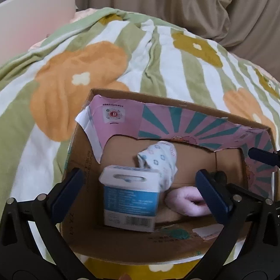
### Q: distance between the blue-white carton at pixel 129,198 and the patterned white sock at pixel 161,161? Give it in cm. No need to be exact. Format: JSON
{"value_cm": 7}

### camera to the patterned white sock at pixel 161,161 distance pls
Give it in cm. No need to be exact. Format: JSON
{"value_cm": 18}

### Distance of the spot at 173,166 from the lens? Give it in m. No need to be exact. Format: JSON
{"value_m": 0.19}

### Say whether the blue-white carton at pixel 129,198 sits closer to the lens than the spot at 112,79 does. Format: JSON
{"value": true}

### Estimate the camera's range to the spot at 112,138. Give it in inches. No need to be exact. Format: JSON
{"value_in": 9}

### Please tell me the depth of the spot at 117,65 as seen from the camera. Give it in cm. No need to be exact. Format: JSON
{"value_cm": 28}

